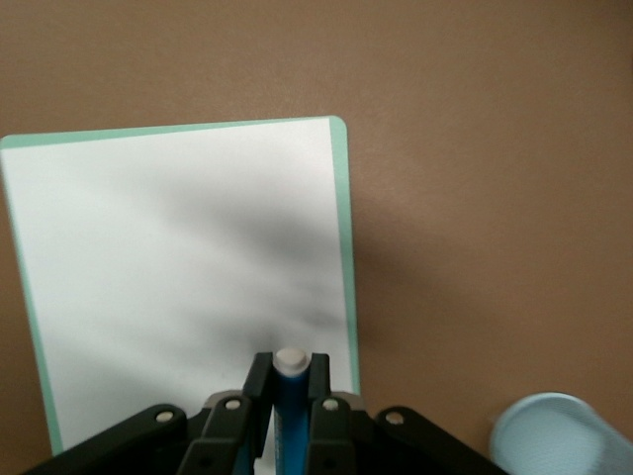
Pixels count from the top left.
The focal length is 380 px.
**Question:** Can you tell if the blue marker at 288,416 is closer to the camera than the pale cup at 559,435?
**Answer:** yep

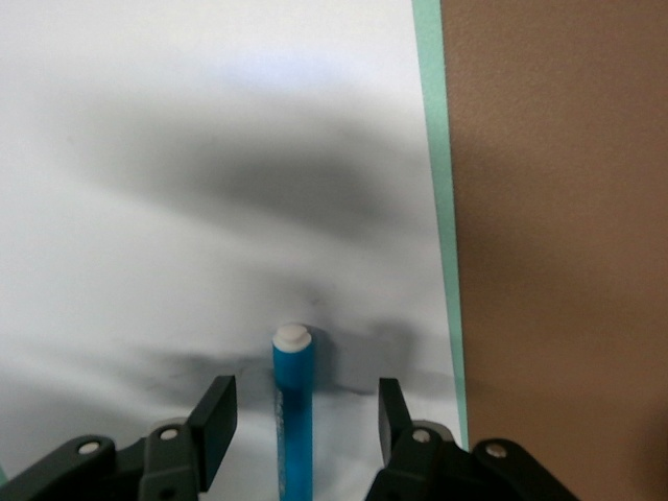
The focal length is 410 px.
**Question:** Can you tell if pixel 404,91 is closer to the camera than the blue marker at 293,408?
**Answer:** yep

